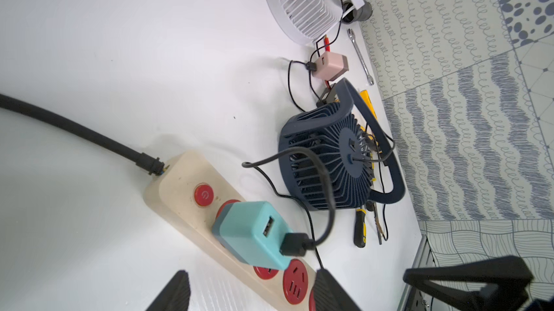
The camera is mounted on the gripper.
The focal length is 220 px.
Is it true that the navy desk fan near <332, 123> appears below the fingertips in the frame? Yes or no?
No.

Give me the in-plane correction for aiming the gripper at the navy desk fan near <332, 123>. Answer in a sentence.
Relative to where the gripper currently aims, the navy desk fan near <332, 123> lies 7.8 centimeters right and 1.8 centimeters up.

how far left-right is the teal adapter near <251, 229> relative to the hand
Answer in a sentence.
The lateral shift required before the jaws line up with the teal adapter near <251, 229> is 0.1 centimeters left.

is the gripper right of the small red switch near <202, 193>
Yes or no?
yes

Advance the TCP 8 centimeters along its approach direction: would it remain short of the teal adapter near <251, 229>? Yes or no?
no

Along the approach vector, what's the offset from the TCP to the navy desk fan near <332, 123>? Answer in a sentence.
For the fingertips to be even with the navy desk fan near <332, 123>, the arm must advance 14.6 centimeters.

